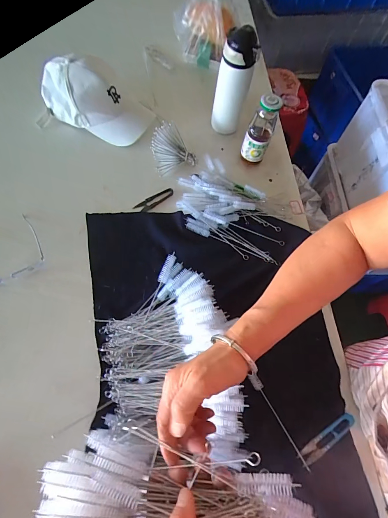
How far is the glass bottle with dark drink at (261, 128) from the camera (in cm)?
64.7
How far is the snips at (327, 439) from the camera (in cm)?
48.6
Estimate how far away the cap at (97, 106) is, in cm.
69.5
